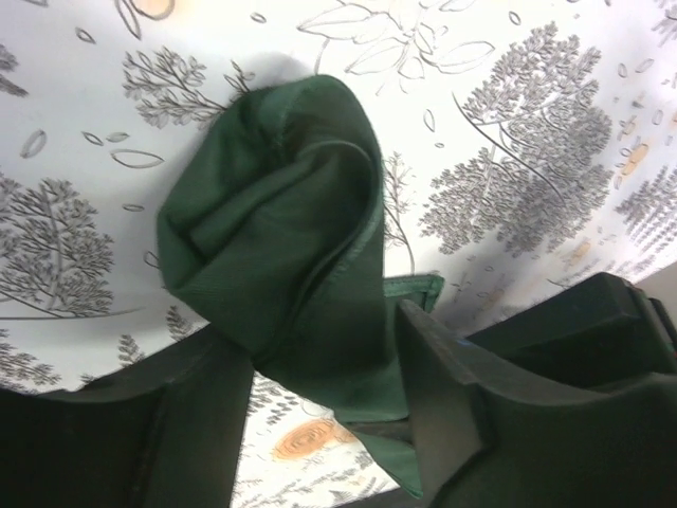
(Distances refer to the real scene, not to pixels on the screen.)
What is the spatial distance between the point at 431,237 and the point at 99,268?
0.392ft

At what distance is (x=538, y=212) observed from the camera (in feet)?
0.632

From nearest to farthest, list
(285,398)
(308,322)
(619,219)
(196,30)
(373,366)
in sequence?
(196,30), (308,322), (373,366), (285,398), (619,219)

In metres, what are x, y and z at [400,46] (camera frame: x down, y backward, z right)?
(-0.058, -0.112, 0.019)

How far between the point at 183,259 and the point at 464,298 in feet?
0.497

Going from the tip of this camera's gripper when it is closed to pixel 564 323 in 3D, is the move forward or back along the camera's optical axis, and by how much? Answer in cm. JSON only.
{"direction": "forward", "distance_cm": 2.2}

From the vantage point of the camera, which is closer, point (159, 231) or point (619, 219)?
point (159, 231)

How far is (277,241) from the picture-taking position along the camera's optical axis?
106 mm

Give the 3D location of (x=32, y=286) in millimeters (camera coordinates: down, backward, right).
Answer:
(8, -110, -80)

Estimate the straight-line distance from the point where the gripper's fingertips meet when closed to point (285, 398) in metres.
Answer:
0.073

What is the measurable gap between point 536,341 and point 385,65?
0.131 m

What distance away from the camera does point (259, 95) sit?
4.05 inches

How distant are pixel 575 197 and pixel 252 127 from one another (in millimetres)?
167

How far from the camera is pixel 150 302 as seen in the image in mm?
130

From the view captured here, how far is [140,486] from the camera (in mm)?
64

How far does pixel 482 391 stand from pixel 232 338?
0.064 meters

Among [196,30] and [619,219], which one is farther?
[619,219]

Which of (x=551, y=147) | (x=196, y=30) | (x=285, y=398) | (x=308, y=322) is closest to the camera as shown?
(x=196, y=30)

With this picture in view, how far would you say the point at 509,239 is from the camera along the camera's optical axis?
19.6 centimetres

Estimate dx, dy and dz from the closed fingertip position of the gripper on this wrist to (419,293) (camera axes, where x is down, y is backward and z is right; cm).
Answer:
(-0.2, -4.0, 4.2)

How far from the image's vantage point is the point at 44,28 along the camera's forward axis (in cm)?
7.9

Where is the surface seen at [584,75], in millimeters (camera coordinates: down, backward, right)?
(-66, -149, 92)

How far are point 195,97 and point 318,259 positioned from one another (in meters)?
0.050

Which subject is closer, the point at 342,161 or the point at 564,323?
the point at 342,161

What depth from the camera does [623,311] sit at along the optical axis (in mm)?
159

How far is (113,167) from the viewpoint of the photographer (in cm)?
10.0

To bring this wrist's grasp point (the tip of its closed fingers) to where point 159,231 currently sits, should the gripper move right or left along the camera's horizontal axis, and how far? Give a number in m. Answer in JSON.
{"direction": "left", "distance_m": 0.044}
